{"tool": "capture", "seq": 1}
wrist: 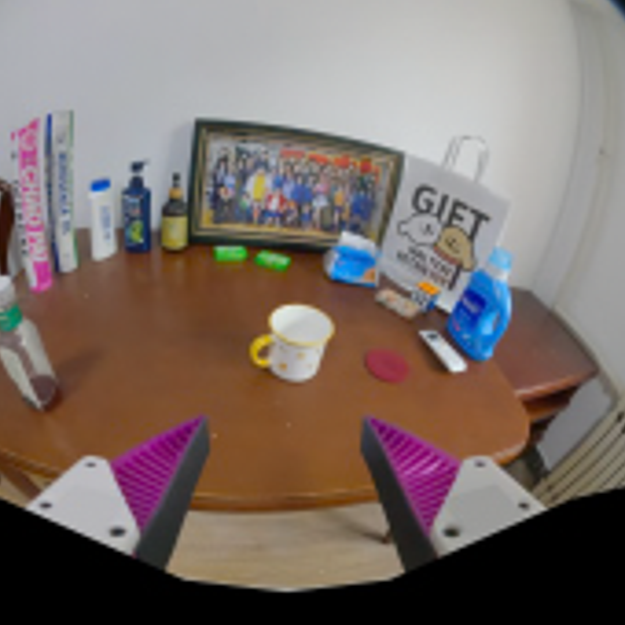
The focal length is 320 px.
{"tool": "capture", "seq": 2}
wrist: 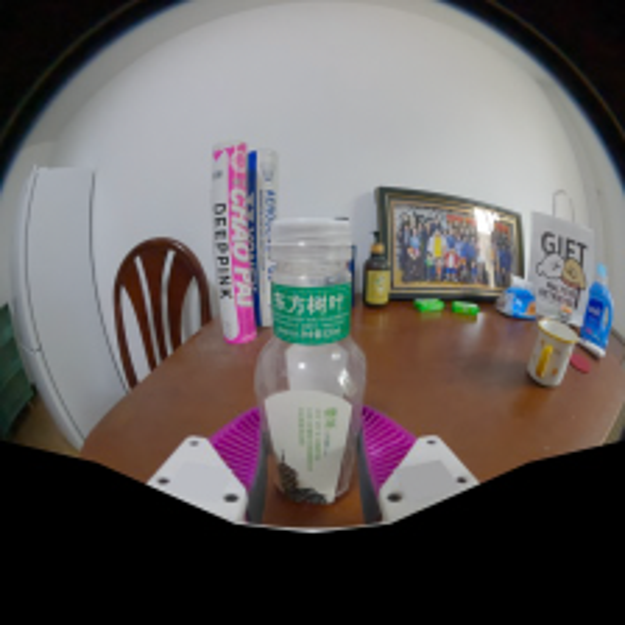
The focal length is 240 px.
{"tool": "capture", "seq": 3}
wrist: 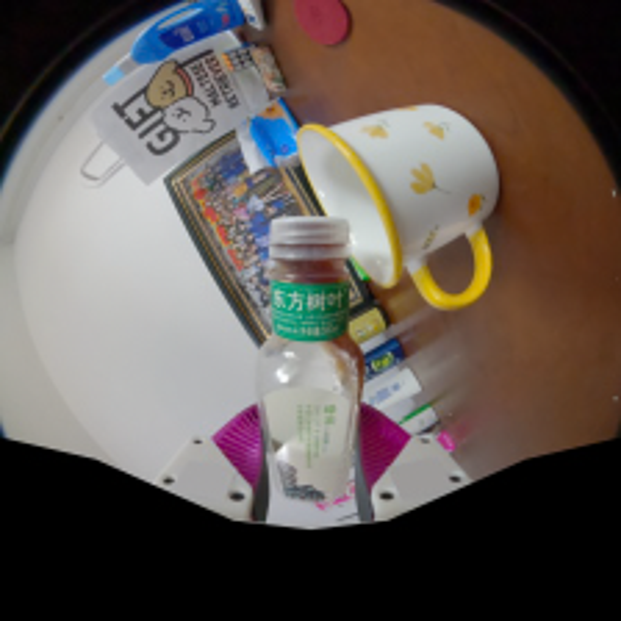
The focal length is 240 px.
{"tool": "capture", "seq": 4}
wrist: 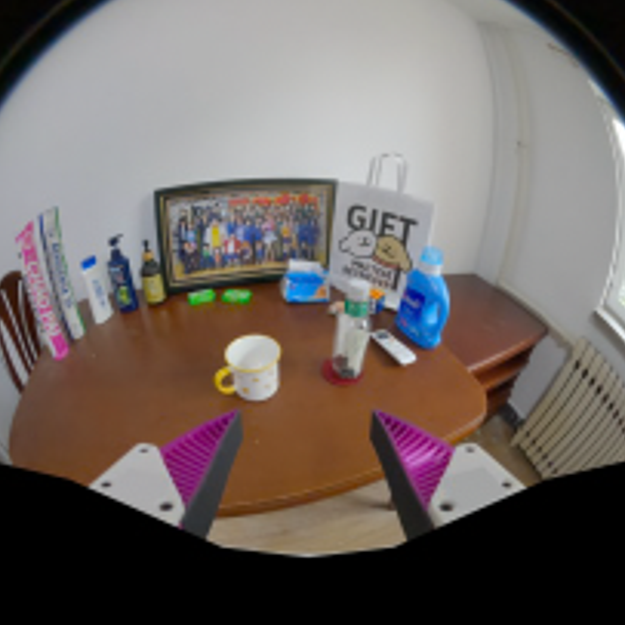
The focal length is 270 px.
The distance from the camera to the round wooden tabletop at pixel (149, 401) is 434 mm.
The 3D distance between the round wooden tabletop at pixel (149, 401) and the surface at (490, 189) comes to 1727 mm.
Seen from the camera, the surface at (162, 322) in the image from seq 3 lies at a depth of 675 mm.
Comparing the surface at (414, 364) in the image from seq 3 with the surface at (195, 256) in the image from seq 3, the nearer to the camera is the surface at (414, 364) in the image from seq 3.
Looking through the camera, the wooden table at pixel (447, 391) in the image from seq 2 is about 284 mm away.
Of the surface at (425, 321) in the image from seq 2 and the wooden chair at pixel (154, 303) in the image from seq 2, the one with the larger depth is the wooden chair at pixel (154, 303) in the image from seq 2.
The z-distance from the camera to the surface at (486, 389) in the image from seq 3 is 216 mm.
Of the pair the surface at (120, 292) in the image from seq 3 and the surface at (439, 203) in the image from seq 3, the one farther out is the surface at (120, 292) in the image from seq 3.
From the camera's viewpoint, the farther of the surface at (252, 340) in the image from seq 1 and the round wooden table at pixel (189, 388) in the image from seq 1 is the surface at (252, 340) in the image from seq 1.
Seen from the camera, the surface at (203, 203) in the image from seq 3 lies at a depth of 561 mm.
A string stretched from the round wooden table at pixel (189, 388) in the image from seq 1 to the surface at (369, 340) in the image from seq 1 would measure 360 mm.
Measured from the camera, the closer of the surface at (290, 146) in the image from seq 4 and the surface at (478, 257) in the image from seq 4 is the surface at (290, 146) in the image from seq 4.
